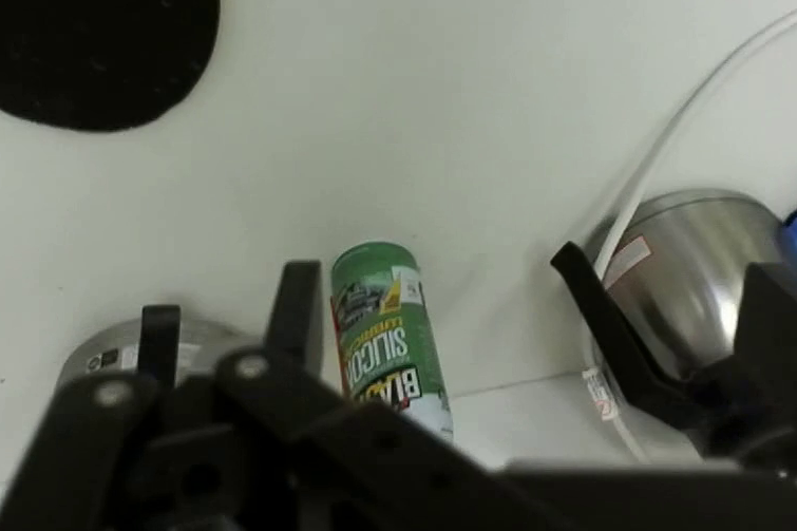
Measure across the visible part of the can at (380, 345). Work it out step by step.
True size ≈ 6.2 cm
Endpoints: (340, 355), (432, 334)
Size in pixels = sqrt((432 - 340)^2 + (355 - 334)^2) = 94 px
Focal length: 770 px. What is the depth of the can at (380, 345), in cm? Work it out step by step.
Depth = focal length * true size / size in pixels = 770 * 6.2 / 94 = 50.8 cm
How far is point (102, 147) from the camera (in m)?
0.47
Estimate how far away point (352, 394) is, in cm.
47.3
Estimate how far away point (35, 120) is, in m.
0.44
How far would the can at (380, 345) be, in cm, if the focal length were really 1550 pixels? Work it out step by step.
Depth = focal length * true size / size in pixels = 1550 * 6.2 / 94 = 102.2 cm
